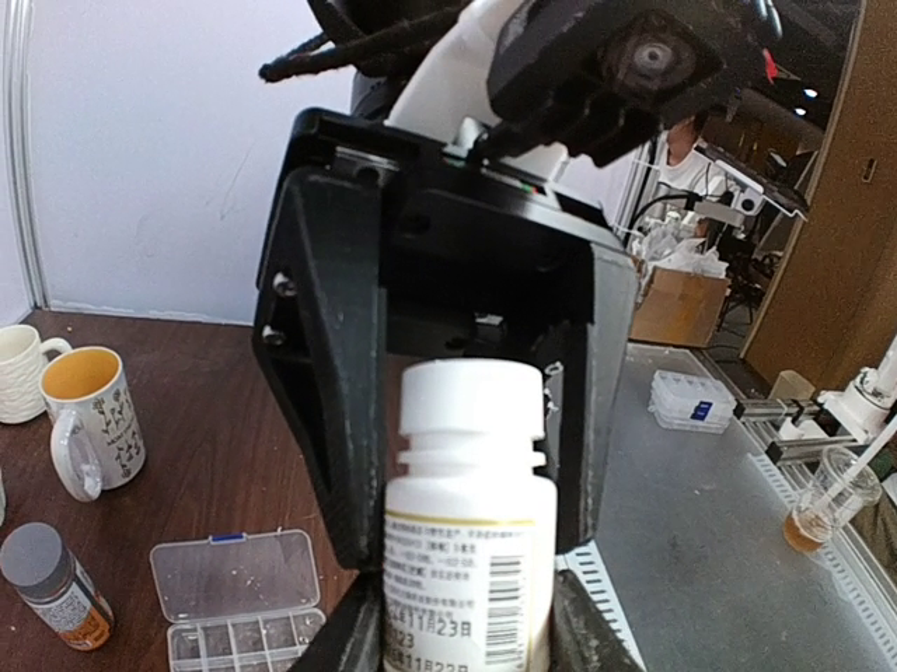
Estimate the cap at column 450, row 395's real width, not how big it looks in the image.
13 mm
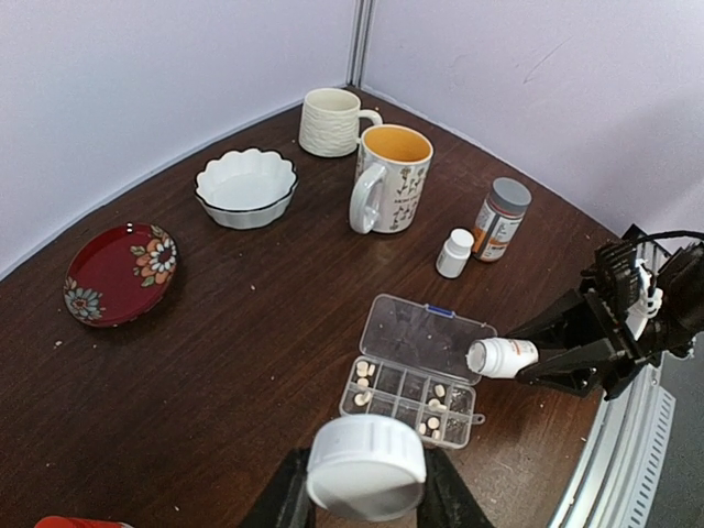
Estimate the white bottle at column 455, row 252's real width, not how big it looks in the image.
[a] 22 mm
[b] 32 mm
[b] 32 mm
